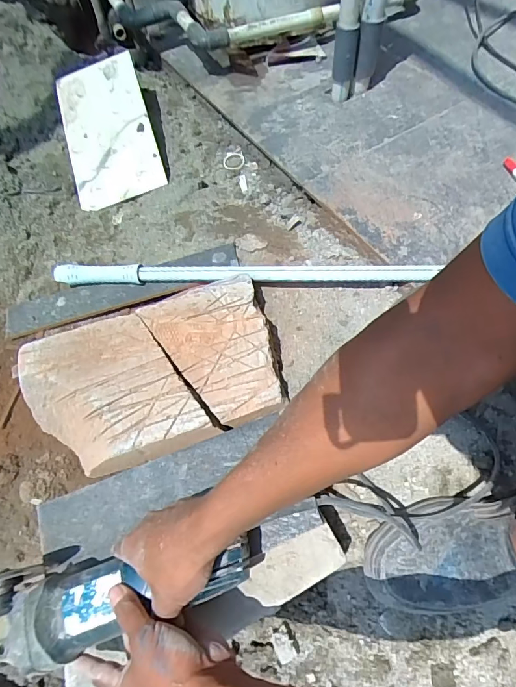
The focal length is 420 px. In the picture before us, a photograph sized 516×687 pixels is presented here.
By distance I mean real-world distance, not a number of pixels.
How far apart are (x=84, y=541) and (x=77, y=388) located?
192 millimetres

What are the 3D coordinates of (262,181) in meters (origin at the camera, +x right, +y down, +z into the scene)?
(0.008, -0.312, 0.814)

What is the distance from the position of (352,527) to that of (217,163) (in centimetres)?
70.8

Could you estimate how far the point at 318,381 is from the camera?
0.309 m

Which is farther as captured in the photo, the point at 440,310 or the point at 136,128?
the point at 136,128

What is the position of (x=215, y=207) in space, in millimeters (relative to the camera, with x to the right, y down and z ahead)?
(-76, -243, 755)

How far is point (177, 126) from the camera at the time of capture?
35.38 inches

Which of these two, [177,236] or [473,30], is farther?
[473,30]

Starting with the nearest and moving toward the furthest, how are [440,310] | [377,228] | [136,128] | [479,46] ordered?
[440,310], [377,228], [136,128], [479,46]

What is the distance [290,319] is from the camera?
0.651 m

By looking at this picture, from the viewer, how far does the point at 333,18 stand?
92.2 cm

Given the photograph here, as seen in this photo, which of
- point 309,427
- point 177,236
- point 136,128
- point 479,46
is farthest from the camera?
point 479,46

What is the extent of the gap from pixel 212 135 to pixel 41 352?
58.2 centimetres

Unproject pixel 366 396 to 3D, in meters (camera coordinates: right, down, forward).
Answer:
(0.072, 0.035, 0.280)

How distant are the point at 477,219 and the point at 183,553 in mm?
622

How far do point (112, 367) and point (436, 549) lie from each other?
44.6 cm

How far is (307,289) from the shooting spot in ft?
2.158

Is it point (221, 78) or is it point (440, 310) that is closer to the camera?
point (440, 310)

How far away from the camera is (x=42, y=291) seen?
0.745 m

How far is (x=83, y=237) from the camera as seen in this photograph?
2.567ft

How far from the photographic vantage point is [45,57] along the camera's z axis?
35.39 inches

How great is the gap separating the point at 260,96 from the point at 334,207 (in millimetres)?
364

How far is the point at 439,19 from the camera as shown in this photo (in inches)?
38.20
